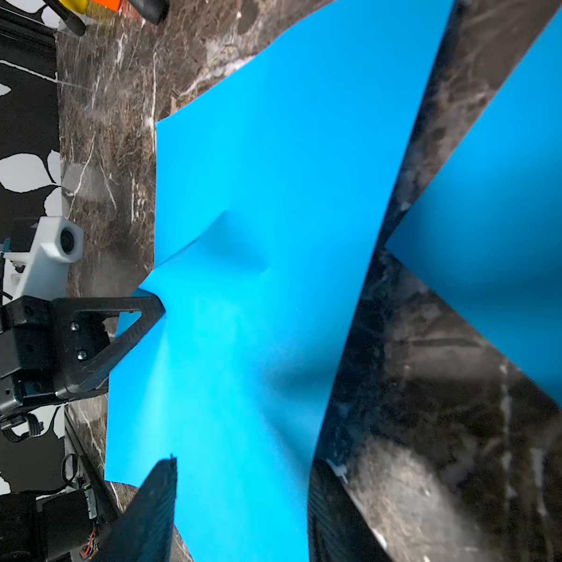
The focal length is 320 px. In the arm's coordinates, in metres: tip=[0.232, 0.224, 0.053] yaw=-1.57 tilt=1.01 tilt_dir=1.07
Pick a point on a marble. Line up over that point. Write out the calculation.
Marble: at (472, 473)
Spot straight below the gripper: (336, 425)
Gap right in the image ≈ 0.044 m
Gap up in the image ≈ 0.004 m
Image right, in the arm's axes = (cos(yaw), sin(yaw)) = (cos(-1.57), sin(-1.57)) = (0.001, -1.000)
Image up, in the arm's axes = (-sin(yaw), cos(yaw)) = (1.000, 0.001)
Move = gap right × image right + gap up × image up = 0.044 × (0.001, -1.000) + 0.004 × (1.000, 0.001) = (0.004, -0.044) m
New position = tip + move = (0.232, 0.224) + (0.004, -0.044) = (0.236, 0.180) m
Length of the move = √(0.004² + (-0.044)²) = 0.044 m
Lined up before the move (within 0.02 m)? 0.044 ≥ 0.02, so no
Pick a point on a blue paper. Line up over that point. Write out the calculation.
Blue paper: at (547, 231)
Spot straight below the gripper: (336, 425)
Gap right in the image ≈ 0.056 m
Gap up in the image ≈ 0.065 m
Image right, in the arm's axes = (cos(yaw), sin(yaw)) = (cos(-1.57), sin(-1.57)) = (0.001, -1.000)
Image up, in the arm's axes = (-sin(yaw), cos(yaw)) = (1.000, 0.001)
Move = gap right × image right + gap up × image up = 0.056 × (0.001, -1.000) + 0.065 × (1.000, 0.001) = (0.065, -0.056) m
New position = tip + move = (0.232, 0.224) + (0.065, -0.056) = (0.297, 0.168) m
Length of the move = √(0.065² + (-0.056)²) = 0.086 m
Lined up before the move (within 0.02 m)? 0.086 ≥ 0.02, so no
